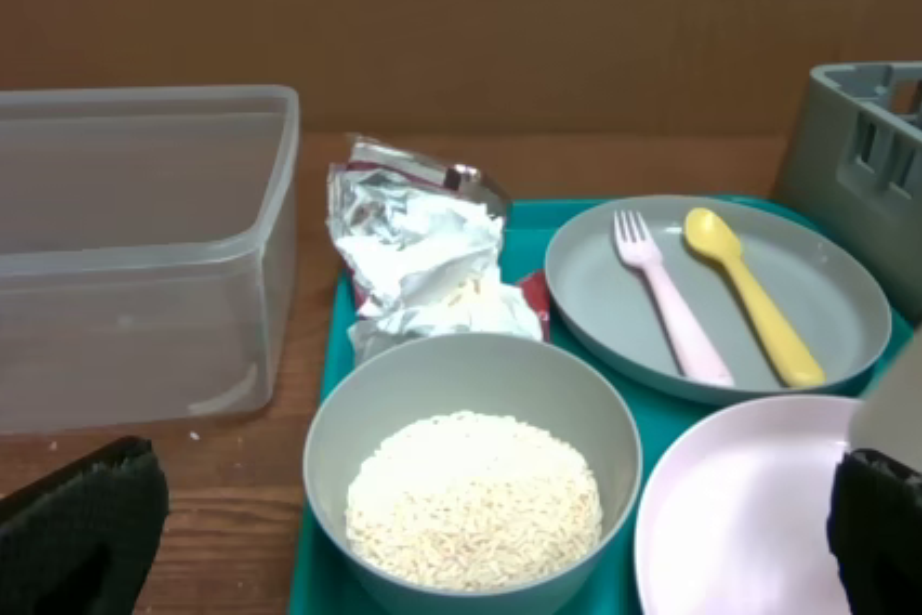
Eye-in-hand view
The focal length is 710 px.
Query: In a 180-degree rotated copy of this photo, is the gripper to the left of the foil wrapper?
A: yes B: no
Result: A: yes
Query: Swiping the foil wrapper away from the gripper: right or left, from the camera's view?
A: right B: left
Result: B: left
